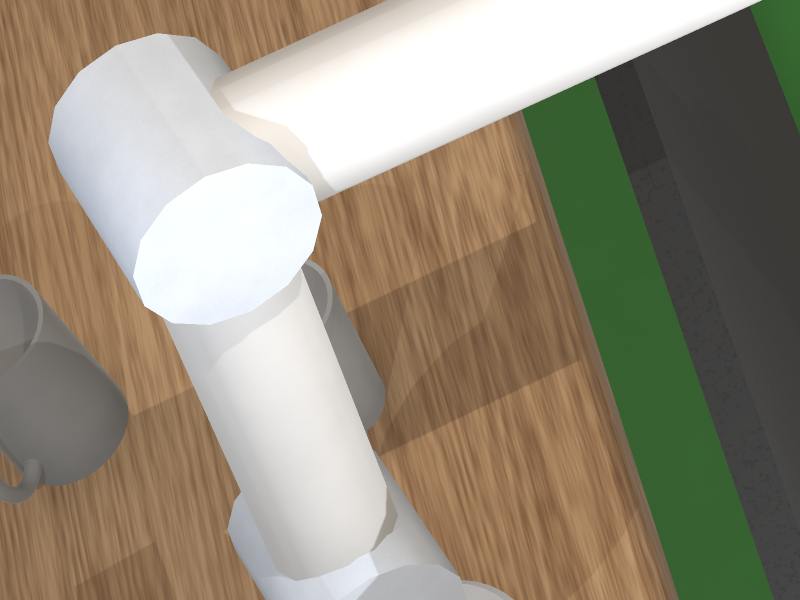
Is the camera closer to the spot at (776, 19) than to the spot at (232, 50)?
No.
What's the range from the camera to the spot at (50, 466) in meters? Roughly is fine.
1.9 m.
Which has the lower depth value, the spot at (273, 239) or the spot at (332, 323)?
The spot at (273, 239).
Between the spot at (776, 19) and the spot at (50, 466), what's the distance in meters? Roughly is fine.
1.3 m.
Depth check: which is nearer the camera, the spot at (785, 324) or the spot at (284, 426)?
The spot at (284, 426).
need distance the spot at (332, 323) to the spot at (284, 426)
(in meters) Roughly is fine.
0.3 m.
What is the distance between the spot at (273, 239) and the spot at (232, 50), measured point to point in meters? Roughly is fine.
0.7 m.
